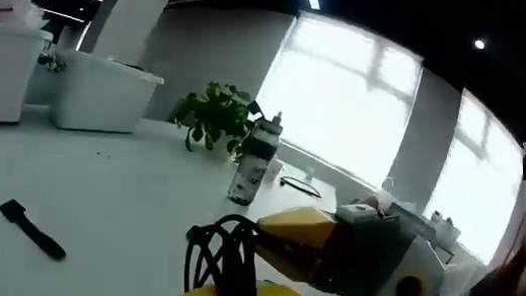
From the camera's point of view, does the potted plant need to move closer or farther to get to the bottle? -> Closer
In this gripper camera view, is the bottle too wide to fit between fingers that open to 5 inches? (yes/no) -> No
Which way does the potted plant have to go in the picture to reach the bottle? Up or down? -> Down
